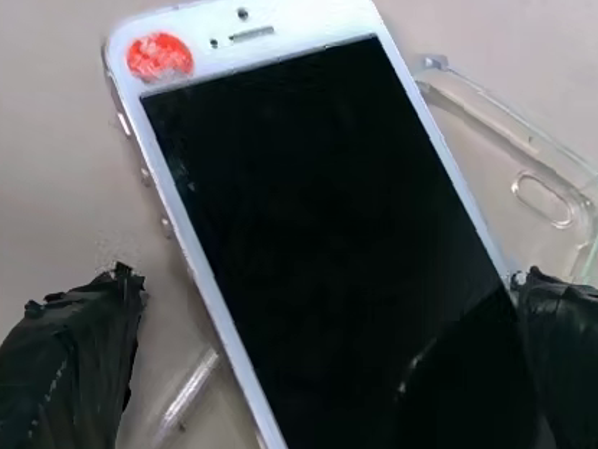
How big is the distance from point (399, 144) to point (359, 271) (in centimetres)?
3.0

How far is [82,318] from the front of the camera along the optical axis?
0.258 ft

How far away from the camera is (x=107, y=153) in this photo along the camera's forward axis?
11.3 cm

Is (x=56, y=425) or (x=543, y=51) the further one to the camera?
(x=543, y=51)

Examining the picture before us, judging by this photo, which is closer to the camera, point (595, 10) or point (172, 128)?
point (172, 128)

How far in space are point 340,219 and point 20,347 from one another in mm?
59

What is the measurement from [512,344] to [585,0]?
0.107 m

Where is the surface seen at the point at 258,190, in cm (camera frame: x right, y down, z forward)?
(-0.7, -0.6, 10.2)

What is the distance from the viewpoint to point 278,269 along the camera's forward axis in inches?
3.87

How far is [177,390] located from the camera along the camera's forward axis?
101mm

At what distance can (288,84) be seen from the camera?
0.367 ft

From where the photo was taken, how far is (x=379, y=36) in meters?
0.124

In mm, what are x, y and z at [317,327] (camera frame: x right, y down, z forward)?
(3, 18, 97)

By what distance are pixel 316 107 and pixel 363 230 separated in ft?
0.086

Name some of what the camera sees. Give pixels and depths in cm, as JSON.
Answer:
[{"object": "white smartphone", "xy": [323, 282], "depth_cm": 10.0}]

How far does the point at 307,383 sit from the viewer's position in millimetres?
93

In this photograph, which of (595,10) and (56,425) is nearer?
(56,425)

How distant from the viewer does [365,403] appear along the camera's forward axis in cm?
9.5
